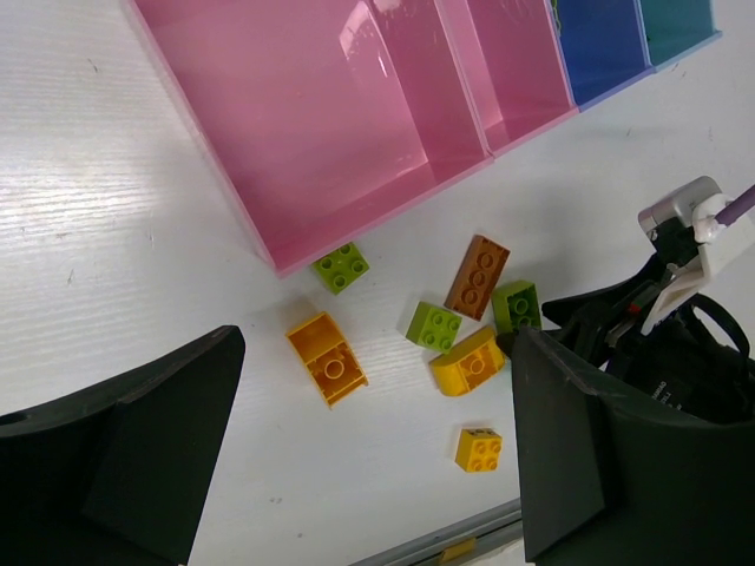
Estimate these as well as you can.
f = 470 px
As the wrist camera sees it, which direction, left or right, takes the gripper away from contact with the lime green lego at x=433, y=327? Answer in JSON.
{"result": "left"}
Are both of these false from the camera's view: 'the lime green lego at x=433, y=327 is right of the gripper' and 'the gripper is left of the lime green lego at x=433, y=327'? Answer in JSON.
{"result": "no"}
